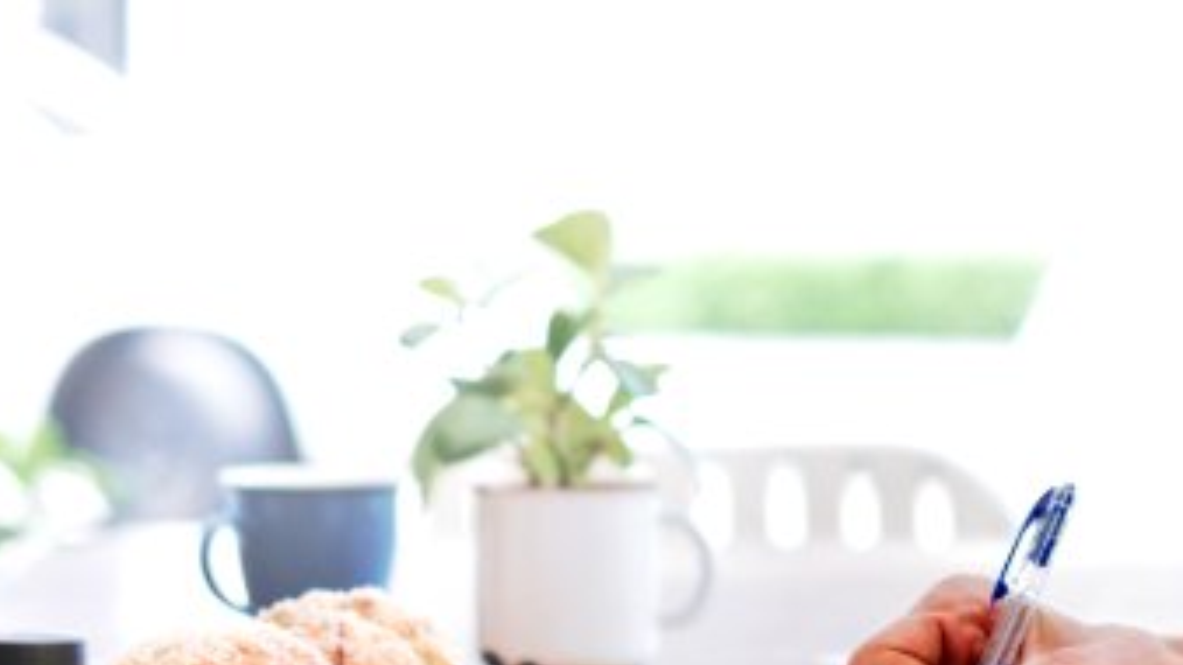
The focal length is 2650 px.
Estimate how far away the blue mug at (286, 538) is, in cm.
174.8
